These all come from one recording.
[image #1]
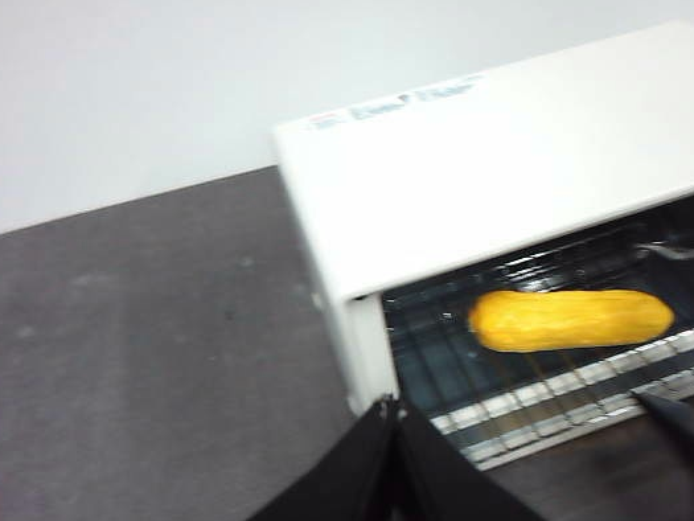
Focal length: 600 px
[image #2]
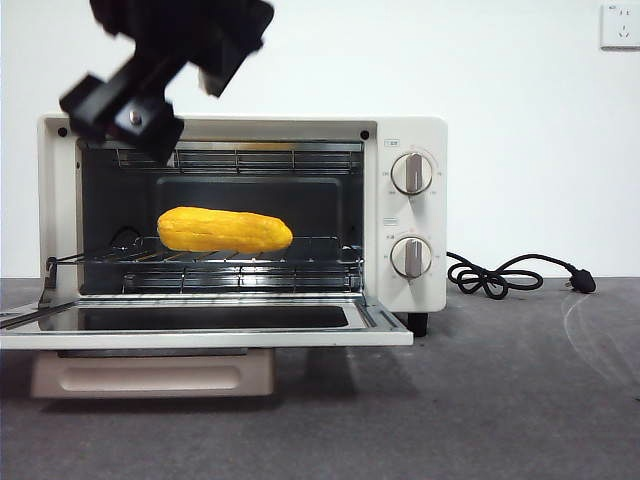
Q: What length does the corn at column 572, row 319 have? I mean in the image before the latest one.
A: 138 mm
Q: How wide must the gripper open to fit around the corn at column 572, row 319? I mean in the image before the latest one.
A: 38 mm
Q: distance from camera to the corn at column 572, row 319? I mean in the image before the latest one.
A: 391 mm
